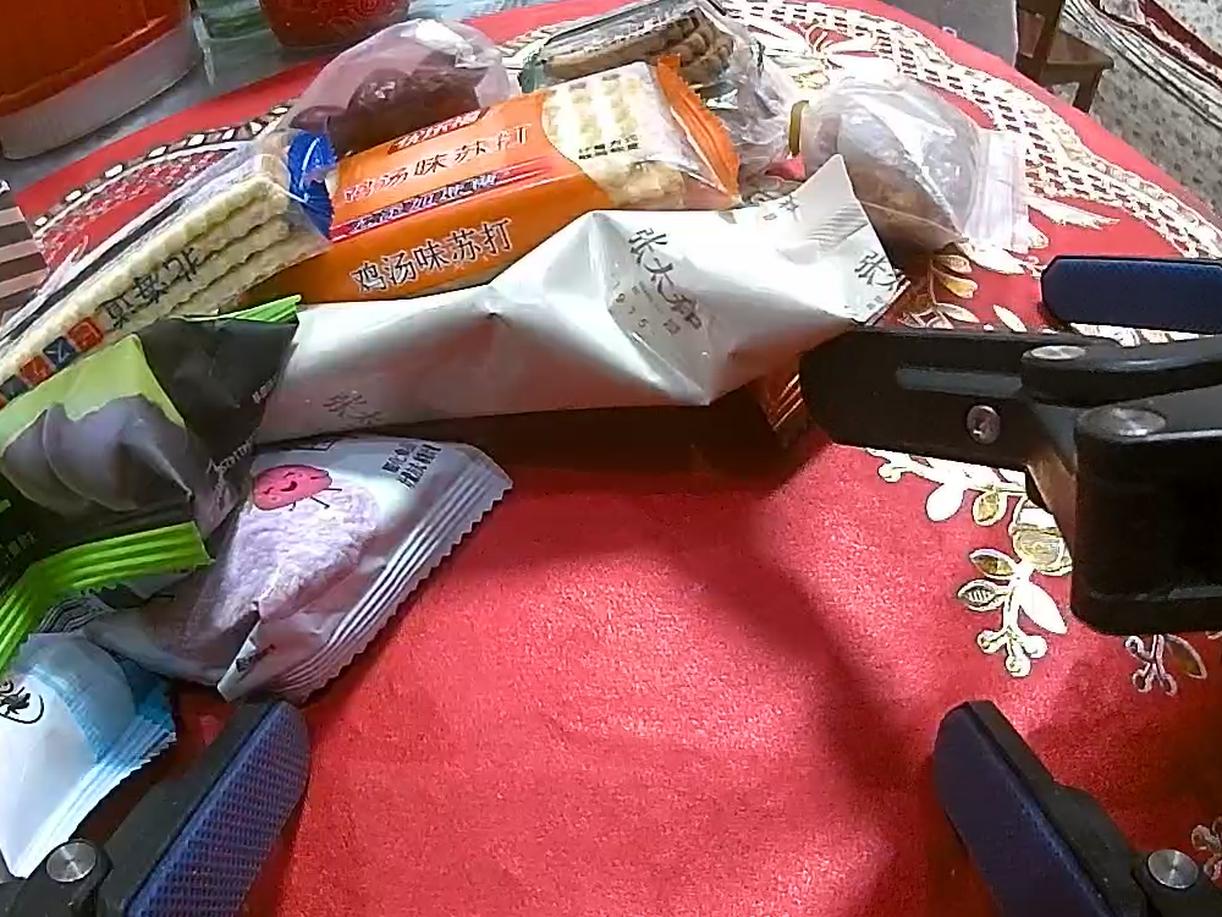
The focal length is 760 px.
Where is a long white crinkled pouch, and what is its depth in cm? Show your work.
Pixel: (628, 309)
Edge pixels: (553, 236), (591, 408)
Size in the image = sqrt((591 - 553)^2 + (408 - 236)^2) = 176 px
Real size ≈ 3.1 cm
Distance = focal length * real size / size in the image = 760 * 3.1 / 176 = 13.4 cm
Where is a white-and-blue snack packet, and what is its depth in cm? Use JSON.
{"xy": [31, 745], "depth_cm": 8.0}
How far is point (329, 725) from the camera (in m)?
0.12
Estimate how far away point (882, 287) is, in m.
0.10
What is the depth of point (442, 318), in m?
0.12
